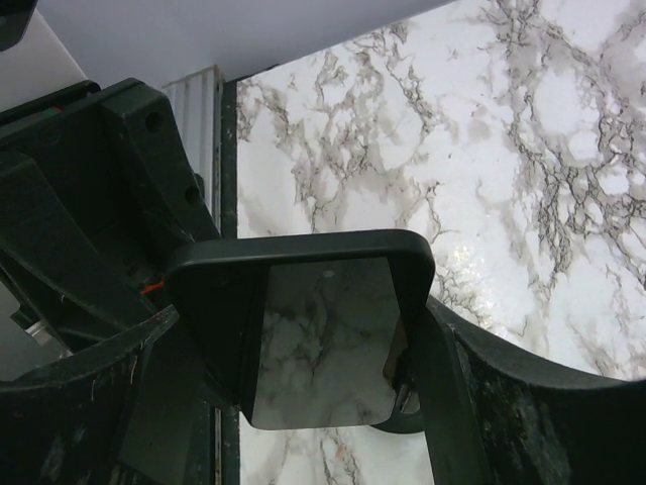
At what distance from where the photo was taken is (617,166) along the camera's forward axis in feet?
1.108

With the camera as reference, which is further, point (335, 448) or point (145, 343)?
point (335, 448)

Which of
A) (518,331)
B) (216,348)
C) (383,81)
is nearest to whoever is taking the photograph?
(216,348)

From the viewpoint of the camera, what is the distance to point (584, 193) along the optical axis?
0.337m

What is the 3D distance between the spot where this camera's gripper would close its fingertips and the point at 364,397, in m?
0.047

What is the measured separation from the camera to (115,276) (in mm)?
140

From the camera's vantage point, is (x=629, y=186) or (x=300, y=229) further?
(x=300, y=229)

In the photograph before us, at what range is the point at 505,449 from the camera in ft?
0.213

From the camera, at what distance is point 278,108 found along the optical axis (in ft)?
1.648

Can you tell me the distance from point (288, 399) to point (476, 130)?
13.49 inches

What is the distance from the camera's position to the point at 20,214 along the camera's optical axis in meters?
0.115

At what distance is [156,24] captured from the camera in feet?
1.690

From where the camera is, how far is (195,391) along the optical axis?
4.96 inches

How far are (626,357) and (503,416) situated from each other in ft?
0.955

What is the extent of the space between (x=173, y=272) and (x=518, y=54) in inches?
17.86

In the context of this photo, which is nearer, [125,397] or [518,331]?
[125,397]

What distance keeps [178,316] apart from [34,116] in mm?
83

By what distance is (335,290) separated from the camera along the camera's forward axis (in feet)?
0.352

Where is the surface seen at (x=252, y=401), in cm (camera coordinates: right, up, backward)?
(-2.8, -6.0, -15.2)

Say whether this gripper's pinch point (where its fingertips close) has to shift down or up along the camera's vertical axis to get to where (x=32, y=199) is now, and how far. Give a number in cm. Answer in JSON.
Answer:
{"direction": "up", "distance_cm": 3.3}

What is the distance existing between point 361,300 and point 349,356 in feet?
0.103

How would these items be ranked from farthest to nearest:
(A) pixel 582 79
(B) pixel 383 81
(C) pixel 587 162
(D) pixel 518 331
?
(B) pixel 383 81, (A) pixel 582 79, (C) pixel 587 162, (D) pixel 518 331

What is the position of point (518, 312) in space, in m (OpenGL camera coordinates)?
(0.155, -0.055, -0.316)

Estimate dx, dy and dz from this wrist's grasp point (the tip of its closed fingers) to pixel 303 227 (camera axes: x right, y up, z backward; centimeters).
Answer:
(-1.7, 3.7, -26.7)

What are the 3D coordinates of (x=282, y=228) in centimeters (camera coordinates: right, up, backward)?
(-4.7, 1.7, -42.5)

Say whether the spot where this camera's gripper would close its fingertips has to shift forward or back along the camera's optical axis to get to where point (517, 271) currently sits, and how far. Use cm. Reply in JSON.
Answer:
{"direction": "forward", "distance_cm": 18.1}

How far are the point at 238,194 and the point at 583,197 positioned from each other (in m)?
0.349
